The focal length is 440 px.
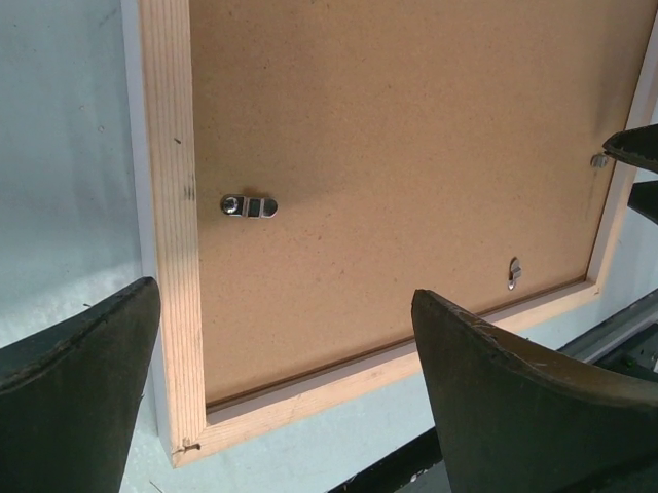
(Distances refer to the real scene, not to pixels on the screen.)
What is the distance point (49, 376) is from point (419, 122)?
18.2 cm

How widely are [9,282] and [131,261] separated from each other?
39mm

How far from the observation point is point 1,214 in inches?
5.05

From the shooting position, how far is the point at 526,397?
0.080 meters

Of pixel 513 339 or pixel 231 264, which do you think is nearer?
pixel 513 339

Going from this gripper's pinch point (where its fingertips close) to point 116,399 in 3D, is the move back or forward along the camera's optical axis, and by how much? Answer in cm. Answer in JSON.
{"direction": "back", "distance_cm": 4.2}

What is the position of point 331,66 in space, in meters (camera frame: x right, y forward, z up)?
(0.001, 0.173, 0.070)

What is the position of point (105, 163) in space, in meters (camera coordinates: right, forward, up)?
(-0.075, 0.142, 0.028)

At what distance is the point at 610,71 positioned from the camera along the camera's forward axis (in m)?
0.287

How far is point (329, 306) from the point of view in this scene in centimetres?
21.0

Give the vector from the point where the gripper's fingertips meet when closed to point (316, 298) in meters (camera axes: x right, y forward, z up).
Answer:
(0.008, 0.055, -0.006)

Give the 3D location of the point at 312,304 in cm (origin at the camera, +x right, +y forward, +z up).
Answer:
(-0.8, 20.3, -2.7)

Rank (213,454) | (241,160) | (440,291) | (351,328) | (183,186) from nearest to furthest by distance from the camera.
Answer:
(183,186) → (241,160) → (213,454) → (351,328) → (440,291)

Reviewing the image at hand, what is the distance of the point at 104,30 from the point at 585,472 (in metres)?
0.160

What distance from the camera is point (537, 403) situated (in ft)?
0.252

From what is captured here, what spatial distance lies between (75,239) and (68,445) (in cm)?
8.1

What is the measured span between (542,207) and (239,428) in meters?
0.228

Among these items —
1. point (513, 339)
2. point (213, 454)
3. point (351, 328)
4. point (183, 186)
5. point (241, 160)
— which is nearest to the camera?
point (513, 339)

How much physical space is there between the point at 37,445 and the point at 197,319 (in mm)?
90

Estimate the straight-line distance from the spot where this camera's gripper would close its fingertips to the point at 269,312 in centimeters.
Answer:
4.4

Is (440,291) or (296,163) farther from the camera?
(440,291)

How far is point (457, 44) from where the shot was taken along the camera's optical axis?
8.15 inches

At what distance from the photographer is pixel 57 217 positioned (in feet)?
0.453

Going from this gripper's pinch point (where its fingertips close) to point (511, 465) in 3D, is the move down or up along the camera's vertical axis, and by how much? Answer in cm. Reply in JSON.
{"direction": "down", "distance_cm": 2.3}

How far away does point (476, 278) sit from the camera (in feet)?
0.913

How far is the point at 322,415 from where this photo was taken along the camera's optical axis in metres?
0.245
